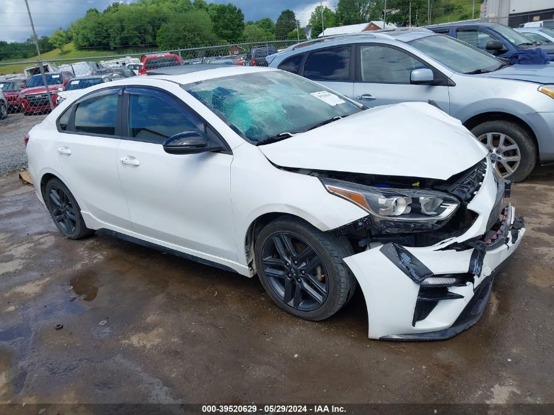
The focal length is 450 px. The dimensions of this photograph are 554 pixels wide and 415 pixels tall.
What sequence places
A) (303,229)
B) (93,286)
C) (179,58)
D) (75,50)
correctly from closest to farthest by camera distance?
(303,229)
(93,286)
(179,58)
(75,50)

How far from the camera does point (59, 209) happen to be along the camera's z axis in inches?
192

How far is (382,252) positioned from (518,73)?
3979mm

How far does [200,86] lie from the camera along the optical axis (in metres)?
3.53

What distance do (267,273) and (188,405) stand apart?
39.3 inches

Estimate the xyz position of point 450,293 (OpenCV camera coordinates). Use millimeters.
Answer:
(969, 479, 2527)

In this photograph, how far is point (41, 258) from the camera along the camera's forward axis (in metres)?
4.68

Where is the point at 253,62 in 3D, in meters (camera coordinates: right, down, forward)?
(-0.75, -4.59, 14.37)

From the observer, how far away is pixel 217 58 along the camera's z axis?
17.8m

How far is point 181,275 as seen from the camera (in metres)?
3.96

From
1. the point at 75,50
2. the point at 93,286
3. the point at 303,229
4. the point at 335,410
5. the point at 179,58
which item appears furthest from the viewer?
the point at 75,50

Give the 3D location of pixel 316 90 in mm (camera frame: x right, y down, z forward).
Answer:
(349, -1034, 4016)

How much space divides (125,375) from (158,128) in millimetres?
1856

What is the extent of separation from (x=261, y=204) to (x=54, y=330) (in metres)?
1.85

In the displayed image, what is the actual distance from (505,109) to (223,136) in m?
3.43

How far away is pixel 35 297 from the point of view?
390 centimetres

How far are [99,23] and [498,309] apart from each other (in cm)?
8064

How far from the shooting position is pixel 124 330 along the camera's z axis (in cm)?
325

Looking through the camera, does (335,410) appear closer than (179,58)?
Yes

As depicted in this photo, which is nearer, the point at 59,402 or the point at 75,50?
the point at 59,402

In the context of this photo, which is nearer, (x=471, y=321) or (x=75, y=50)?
(x=471, y=321)

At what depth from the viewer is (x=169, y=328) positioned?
320 centimetres

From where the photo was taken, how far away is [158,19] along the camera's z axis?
245 feet
